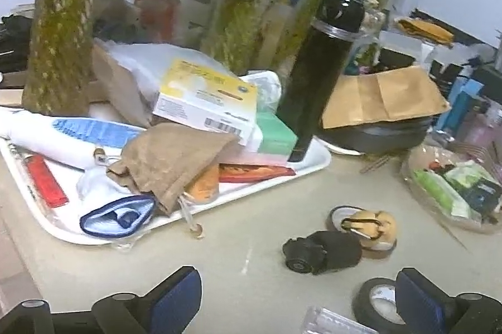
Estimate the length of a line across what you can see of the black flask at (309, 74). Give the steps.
True size ≈ 6.1 cm
Opposite edges: (293, 67), (334, 85)
Size in pixels = √((334 - 293)² + (85 - 67)²) = 45 px
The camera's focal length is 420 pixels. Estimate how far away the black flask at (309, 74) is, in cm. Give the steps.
Depth = focal length · true size / size in pixels = 420 · 6.1 / 45 = 56.9 cm
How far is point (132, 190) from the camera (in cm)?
34.5
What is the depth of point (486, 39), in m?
1.43
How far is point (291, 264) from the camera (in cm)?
39.9
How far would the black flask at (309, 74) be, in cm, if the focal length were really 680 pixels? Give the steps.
Depth = focal length · true size / size in pixels = 680 · 6.1 / 45 = 92.2 cm
